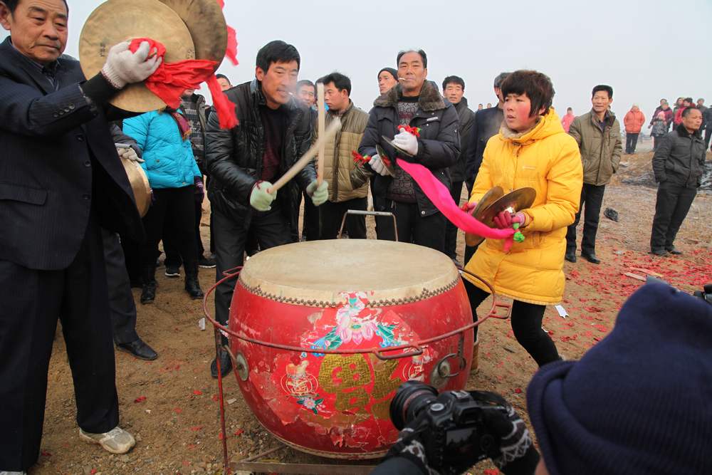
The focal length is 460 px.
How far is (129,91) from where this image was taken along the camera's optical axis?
1.86m

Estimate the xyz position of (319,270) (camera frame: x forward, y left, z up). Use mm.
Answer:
(2027, 162, -144)

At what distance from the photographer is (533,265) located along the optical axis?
2445 millimetres

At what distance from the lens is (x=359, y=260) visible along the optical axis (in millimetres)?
2197

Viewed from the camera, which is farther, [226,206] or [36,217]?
[226,206]

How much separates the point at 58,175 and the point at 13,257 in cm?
38

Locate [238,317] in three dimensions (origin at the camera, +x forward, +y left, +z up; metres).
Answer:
(2.00, 0.51, -0.35)

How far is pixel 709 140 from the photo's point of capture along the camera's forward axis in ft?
49.3

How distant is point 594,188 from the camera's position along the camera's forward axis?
19.3 feet

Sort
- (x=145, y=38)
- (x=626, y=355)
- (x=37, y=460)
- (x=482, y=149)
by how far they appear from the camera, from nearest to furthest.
(x=626, y=355)
(x=145, y=38)
(x=37, y=460)
(x=482, y=149)

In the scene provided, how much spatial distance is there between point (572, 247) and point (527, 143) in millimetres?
4173

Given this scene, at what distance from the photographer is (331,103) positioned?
183 inches

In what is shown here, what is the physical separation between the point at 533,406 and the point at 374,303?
948 millimetres

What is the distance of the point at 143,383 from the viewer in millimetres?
2984

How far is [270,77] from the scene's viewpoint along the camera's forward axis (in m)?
2.84

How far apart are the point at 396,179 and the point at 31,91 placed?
2.53 m

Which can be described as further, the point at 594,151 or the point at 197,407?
the point at 594,151

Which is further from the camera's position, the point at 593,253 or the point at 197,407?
the point at 593,253

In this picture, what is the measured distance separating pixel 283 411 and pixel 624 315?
142cm

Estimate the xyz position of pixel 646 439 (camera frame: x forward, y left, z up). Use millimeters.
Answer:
(700, -442, -307)

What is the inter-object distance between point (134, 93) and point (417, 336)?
4.93ft

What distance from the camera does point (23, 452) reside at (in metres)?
2.04

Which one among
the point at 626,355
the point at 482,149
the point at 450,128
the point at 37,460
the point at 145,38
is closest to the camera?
the point at 626,355
